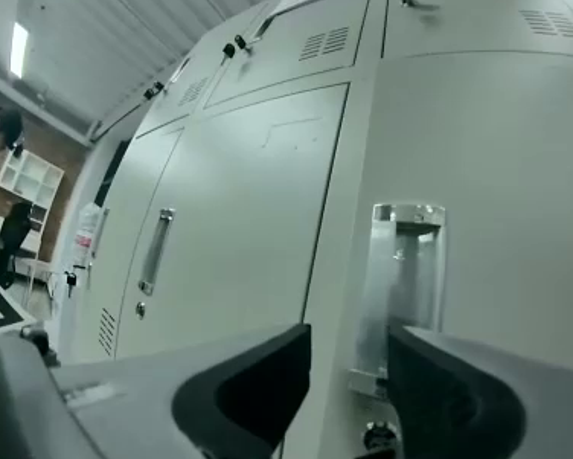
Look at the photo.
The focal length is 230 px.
The spot at pixel [346, 115]: more than 40cm from the lens or not? (Y/N)

N

What distance is the spot at pixel [243, 35] from the camera at?

43.3cm

For this image, determine the depth of the spot at pixel [310, 296].

16.8cm

